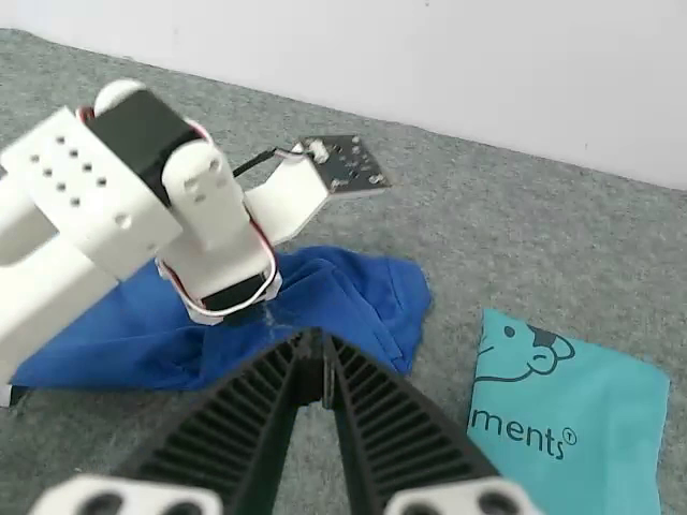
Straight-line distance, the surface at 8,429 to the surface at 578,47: 55.6 centimeters.
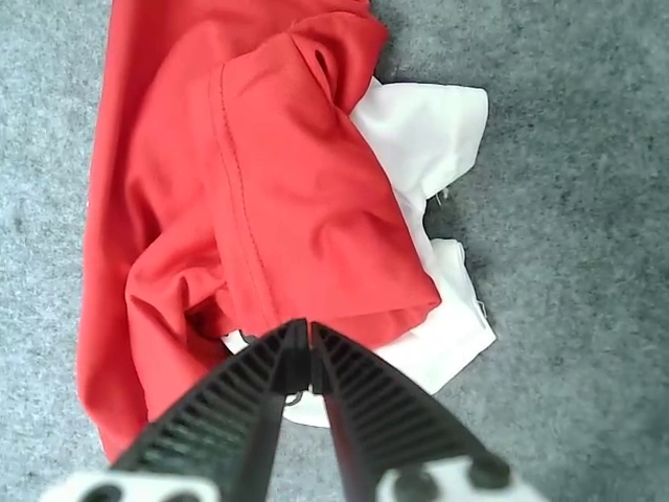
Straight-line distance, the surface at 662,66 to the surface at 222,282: 22.9 centimeters.
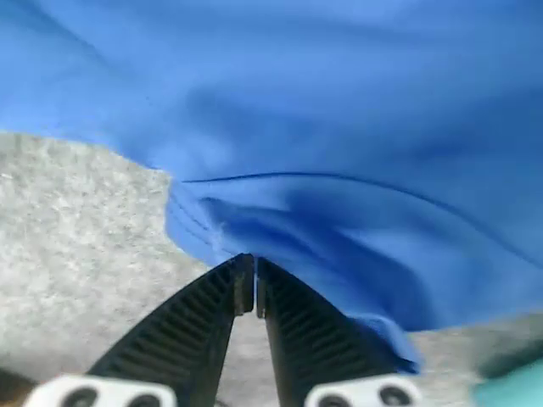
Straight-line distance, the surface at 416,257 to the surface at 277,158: 6.2 centimeters.
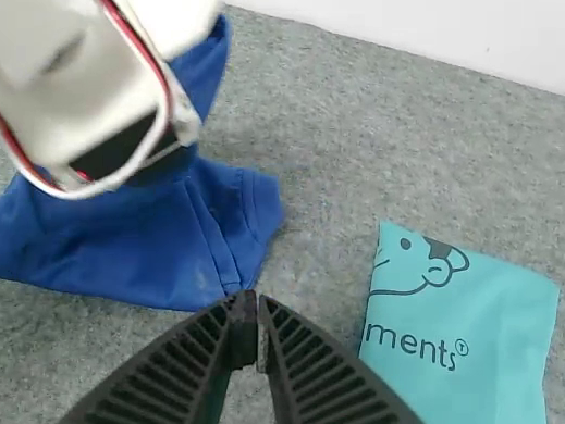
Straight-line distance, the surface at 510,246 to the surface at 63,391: 36.6 centimeters.
